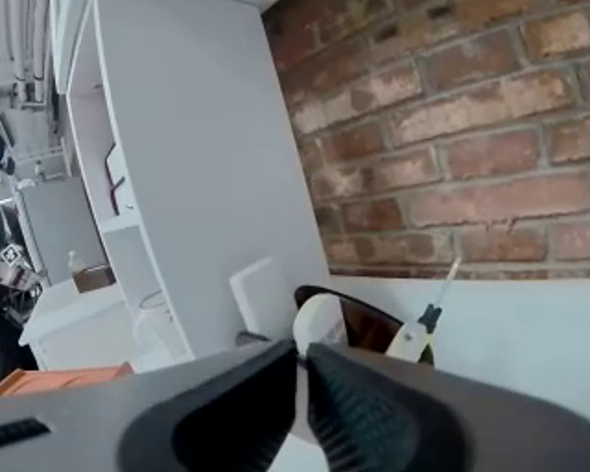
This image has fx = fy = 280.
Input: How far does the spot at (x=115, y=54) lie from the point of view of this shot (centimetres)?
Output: 19.9
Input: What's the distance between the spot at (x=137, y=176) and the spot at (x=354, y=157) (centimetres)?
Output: 30.5
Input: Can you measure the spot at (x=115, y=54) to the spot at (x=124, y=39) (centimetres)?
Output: 2.1
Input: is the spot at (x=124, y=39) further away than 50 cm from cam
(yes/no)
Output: No.
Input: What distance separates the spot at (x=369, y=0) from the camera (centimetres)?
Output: 29.6
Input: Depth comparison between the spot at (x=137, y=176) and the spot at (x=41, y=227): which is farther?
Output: spot at (x=41, y=227)
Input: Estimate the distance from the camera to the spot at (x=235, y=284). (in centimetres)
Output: 24.5
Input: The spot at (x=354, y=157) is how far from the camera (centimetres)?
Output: 40.9
